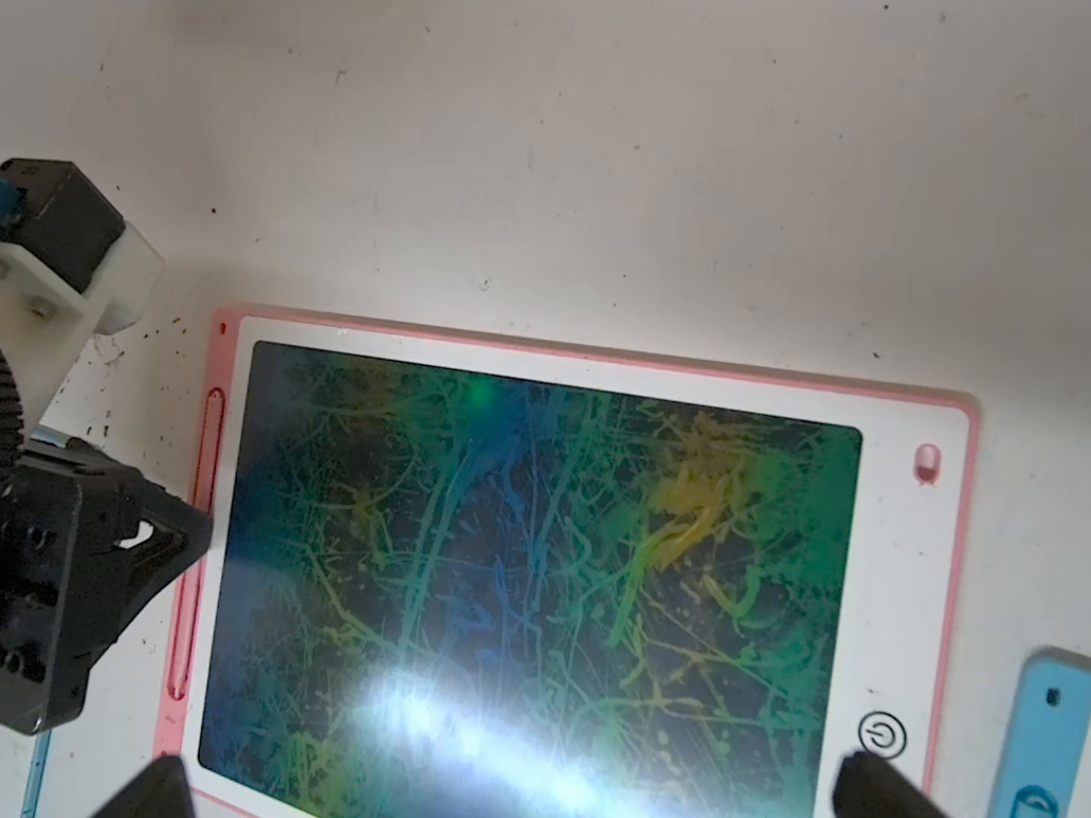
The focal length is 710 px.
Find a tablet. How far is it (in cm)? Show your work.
Position in the image: (569, 591)
Opposite edges: (175, 626), (933, 726)
Size in the image = sqrt((933 - 175)**2 + (726 - 626)**2) = 765 px
Actual size ~ 27.8 cm
Depth = focal length * actual size / size in the image = 710 * 27.8 / 765 = 25.8 cm
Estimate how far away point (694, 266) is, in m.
0.240
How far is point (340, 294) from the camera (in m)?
0.286
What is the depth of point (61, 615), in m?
0.204
